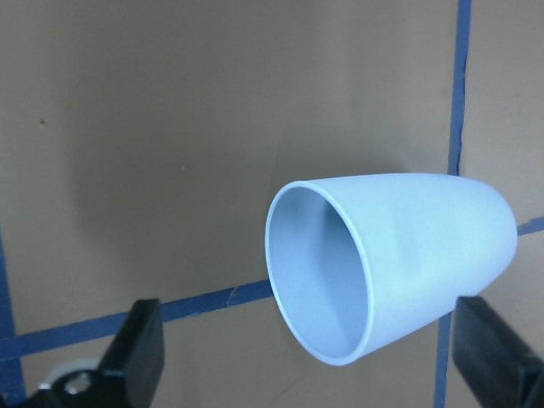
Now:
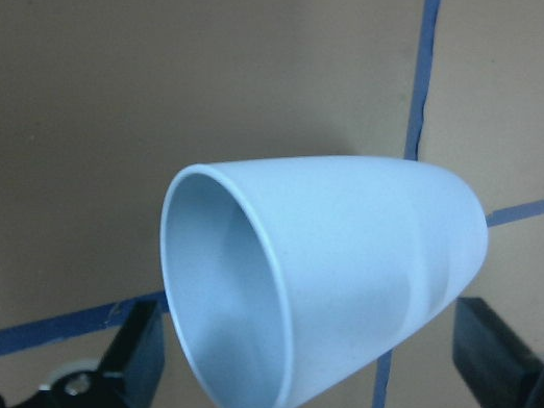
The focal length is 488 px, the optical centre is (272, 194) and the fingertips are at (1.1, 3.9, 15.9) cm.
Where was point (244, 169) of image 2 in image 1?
[334, 183]
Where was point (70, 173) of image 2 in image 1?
[204, 191]
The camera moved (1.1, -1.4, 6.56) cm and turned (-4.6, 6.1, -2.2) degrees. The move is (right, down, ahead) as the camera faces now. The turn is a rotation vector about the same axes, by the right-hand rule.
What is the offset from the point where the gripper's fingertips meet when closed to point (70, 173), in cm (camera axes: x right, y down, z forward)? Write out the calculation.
Same point in image 1: (204, 191)
Lens distortion: small
With the camera's turn undone = (204, 191) rotated by (4.6, -6.1, 2.2) degrees = (151, 148)
Disparity in x = 151 − 70 = 81 px
Pixels from centre = 151 − 272 = -121 px
Depth = (focal length × move right − pixels from centre × move ahead) ÷ disparity = (488 × 1.1 − (-121) × 6.56) ÷ 81 = (536.8 − (-793.76)) ÷ 81 = 1330.56 ÷ 81 = 16.4 cm
Right of the camera = (x − centre x) × depth ÷ focal length = (70 − 272) × 16.4 ÷ 488 = -6.8 cm
Down from the camera = (y − centre y) × depth ÷ focal length = (173 − 194) × 16.4 ÷ 488 = -0.7 cm
Offset = (right, down, depth) − fingertips = (-6.8, -0.7, 16.4) − (1.1, 3.9, 15.9) = (-7.9, -4.6, 0.5) cm
Would the fingertips close on that exact spot? no
